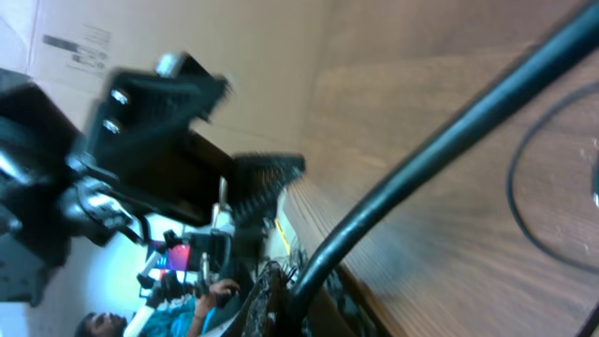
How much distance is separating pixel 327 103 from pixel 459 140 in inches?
28.21

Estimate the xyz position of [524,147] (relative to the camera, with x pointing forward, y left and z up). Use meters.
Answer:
(0.278, -0.210, 0.018)

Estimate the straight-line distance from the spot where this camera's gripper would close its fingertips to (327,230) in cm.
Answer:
53.8

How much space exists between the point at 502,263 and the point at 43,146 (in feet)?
1.278

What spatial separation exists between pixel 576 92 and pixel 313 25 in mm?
703

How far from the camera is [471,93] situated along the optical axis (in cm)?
34.6

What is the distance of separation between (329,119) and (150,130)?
1.925 feet

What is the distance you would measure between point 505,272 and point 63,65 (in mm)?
908

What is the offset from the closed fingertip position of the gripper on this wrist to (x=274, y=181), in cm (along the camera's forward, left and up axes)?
(14.7, 1.7, 2.4)

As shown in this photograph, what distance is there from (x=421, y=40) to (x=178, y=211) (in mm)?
418

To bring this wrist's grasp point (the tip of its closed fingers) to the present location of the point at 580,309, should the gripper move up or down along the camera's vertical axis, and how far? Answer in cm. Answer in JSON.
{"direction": "down", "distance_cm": 6.8}

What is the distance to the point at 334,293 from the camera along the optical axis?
1.589 feet

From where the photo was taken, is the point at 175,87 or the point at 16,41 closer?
the point at 175,87

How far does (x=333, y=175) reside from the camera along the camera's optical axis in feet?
2.106

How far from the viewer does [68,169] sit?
0.231m

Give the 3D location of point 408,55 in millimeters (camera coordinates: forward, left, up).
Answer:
(472, -174, 174)

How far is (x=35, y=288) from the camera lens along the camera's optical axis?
0.798ft

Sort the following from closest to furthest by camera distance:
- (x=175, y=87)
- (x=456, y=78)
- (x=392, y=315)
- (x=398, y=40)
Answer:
(x=175, y=87) → (x=456, y=78) → (x=392, y=315) → (x=398, y=40)

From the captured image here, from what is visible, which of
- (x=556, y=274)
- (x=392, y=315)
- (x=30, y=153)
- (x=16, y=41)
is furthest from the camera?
(x=16, y=41)

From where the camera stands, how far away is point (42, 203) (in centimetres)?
23.8

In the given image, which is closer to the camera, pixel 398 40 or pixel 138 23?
pixel 398 40

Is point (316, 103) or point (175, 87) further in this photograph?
point (316, 103)

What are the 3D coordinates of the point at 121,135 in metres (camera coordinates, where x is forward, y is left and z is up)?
(0.158, 0.092, 0.017)

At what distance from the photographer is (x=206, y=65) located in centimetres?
78.9

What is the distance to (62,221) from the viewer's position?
0.239 metres

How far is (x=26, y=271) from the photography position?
0.768ft

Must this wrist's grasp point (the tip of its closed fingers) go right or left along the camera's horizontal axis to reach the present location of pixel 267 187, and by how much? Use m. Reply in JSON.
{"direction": "left", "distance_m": 0.023}
